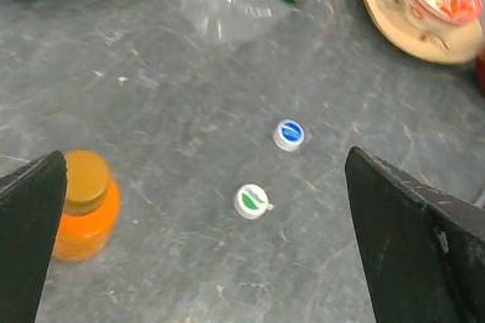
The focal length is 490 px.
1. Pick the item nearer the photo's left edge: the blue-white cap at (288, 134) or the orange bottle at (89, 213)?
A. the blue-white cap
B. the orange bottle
B
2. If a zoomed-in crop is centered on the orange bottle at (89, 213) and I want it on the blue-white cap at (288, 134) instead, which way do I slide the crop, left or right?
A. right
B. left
A
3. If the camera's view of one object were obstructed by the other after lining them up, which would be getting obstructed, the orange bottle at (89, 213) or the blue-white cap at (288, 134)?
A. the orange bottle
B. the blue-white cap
B
